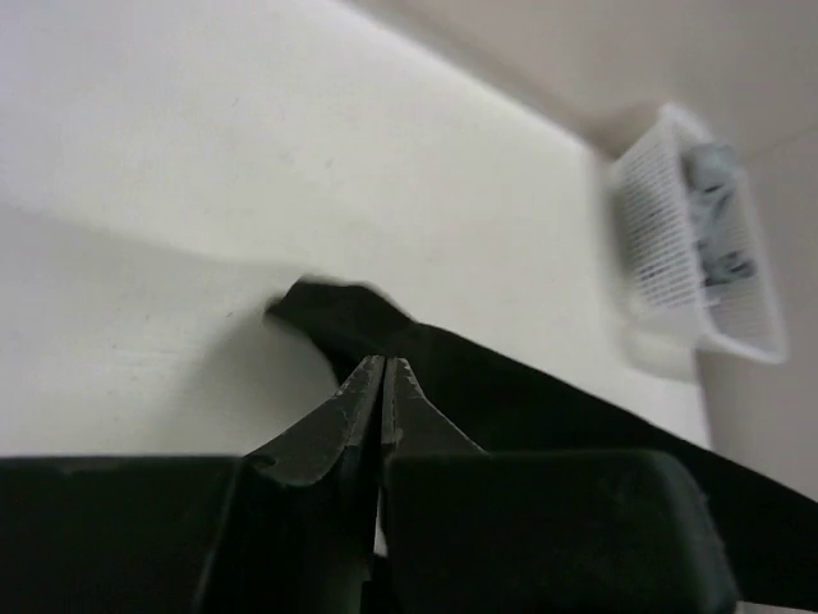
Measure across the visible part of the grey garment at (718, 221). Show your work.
True span ≈ 21.5 cm
Opposite edges: (706, 143), (729, 283)
Span in pixels = sqrt((729 - 706)^2 + (283 - 143)^2) = 142 px
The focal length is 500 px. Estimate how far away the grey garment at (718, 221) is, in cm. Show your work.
Distance = focal length * true span / span in pixels = 500 * 21.5 / 142 = 75.7 cm
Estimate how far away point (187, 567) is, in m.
0.030
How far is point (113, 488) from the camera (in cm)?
3.3
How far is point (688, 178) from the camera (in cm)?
77.5
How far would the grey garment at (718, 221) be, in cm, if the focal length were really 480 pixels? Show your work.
Distance = focal length * true span / span in pixels = 480 * 21.5 / 142 = 72.7 cm
